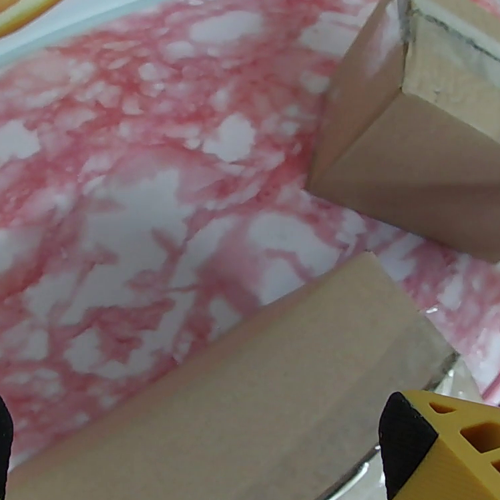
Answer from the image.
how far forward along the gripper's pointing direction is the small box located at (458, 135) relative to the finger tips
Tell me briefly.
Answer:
The small box located at (458, 135): 16.3cm.
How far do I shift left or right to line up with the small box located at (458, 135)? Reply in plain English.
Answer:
17.6cm right to line up with the small box located at (458, 135).
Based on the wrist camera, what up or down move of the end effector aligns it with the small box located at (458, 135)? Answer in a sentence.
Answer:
Shift 1.0cm up to line up.
